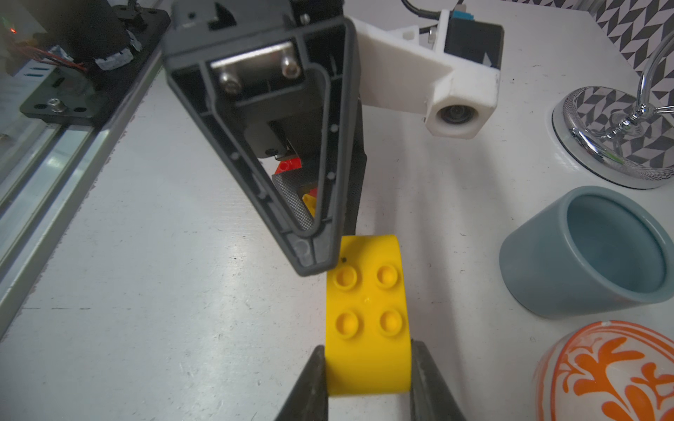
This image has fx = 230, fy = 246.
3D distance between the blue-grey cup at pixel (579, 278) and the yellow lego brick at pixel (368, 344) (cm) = 14.6
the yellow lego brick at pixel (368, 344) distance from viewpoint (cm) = 8.4
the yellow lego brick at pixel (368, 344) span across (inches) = 1.2
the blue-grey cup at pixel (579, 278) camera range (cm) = 14.4
